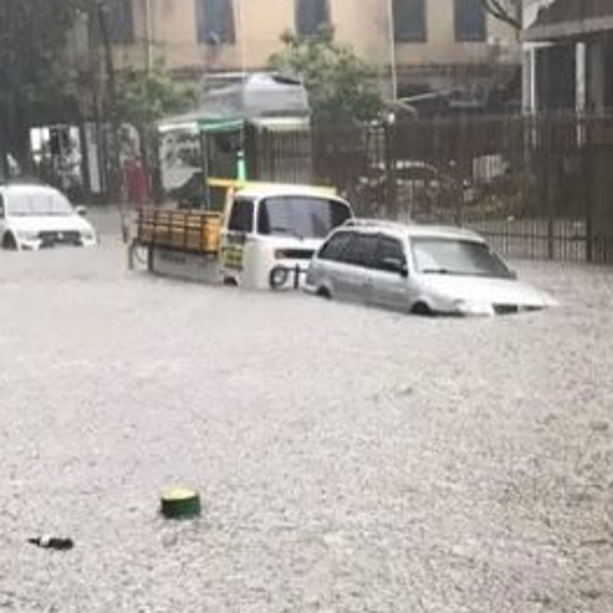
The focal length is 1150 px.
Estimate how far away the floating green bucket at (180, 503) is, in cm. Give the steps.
Edge pixels: (158, 503), (201, 503)
True size ~ 21.5 cm
Apparent size = 201 - 158 = 43 px
Depth = focal length * true size / apparent size = 1150 * 21.5 / 43 = 575.0 cm
